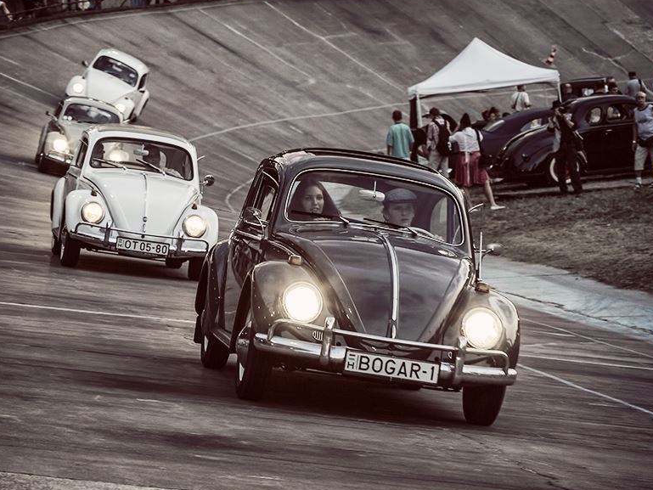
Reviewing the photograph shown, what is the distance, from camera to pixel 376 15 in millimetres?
53550

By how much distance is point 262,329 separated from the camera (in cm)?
898

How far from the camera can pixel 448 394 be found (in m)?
11.0

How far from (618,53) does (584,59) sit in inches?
89.2

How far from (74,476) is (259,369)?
279cm

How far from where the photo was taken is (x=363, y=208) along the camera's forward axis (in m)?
10.3

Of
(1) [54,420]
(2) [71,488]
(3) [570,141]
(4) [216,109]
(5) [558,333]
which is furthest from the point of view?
(4) [216,109]

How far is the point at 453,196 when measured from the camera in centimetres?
1064

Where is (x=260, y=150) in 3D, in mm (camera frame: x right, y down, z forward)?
(-1856, -2641, 39372)

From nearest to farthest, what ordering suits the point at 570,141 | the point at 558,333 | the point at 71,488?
the point at 71,488, the point at 558,333, the point at 570,141

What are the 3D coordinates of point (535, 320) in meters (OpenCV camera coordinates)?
(2.62, 0.95, 17.68)

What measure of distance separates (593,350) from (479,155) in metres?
13.9

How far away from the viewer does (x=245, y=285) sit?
9805 mm

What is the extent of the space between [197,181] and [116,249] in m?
1.68

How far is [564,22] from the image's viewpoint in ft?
187

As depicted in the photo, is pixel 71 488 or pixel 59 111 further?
pixel 59 111

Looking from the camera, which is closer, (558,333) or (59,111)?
(558,333)

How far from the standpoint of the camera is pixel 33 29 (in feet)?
143

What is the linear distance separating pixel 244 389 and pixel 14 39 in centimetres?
3481

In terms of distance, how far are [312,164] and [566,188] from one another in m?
18.9

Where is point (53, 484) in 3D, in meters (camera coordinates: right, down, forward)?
(-1.23, 1.07, 6.28)

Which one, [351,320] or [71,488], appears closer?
[71,488]

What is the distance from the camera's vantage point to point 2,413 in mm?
7824
